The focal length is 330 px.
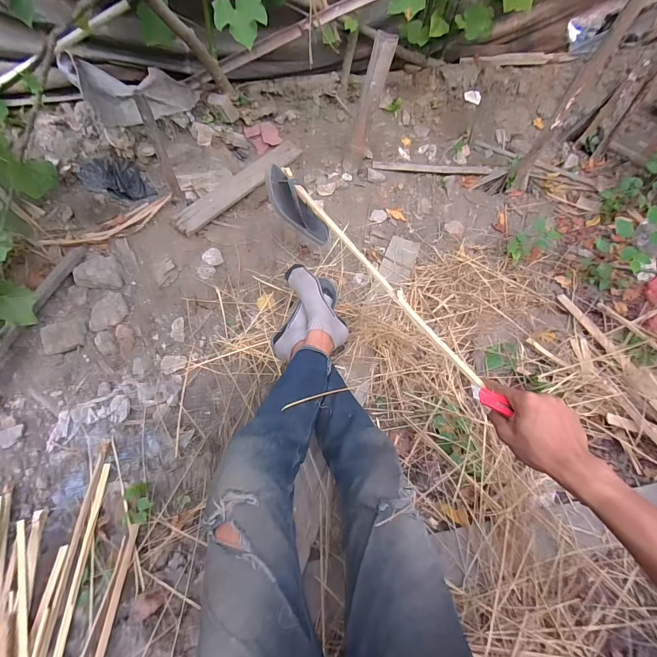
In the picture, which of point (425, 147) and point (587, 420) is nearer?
point (587, 420)

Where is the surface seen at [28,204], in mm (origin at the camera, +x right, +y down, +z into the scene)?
(-906, -375, 1013)

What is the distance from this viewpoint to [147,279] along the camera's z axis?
1.02 meters

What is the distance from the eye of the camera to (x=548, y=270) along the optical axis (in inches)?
45.43

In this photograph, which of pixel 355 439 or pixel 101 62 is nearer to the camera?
pixel 355 439

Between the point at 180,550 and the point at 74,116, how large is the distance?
4.502 feet

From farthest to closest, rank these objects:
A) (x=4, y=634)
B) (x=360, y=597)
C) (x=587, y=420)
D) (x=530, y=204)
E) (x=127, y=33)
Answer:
(x=530, y=204), (x=127, y=33), (x=587, y=420), (x=4, y=634), (x=360, y=597)

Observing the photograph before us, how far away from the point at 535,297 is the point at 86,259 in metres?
1.37

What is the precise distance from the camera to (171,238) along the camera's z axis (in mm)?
1099

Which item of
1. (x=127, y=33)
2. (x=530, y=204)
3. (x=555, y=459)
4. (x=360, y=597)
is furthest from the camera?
(x=530, y=204)

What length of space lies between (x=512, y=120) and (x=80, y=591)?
2.07 m

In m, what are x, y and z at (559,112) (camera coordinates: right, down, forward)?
(0.751, -0.703, 1.088)

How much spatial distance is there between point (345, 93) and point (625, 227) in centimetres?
114.2

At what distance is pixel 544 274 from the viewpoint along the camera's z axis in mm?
1138

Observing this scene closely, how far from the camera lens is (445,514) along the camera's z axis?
2.429 feet

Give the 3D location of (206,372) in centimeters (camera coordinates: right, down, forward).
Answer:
(-33.7, 12.1, 92.6)

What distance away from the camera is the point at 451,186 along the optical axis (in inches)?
52.48

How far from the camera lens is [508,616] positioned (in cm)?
61.4

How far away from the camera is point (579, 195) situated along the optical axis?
4.391 ft

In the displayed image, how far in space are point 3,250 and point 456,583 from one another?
1.19 metres

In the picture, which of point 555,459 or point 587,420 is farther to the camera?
point 587,420

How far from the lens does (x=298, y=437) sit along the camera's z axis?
1.999 ft

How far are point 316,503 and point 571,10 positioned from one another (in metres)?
2.14
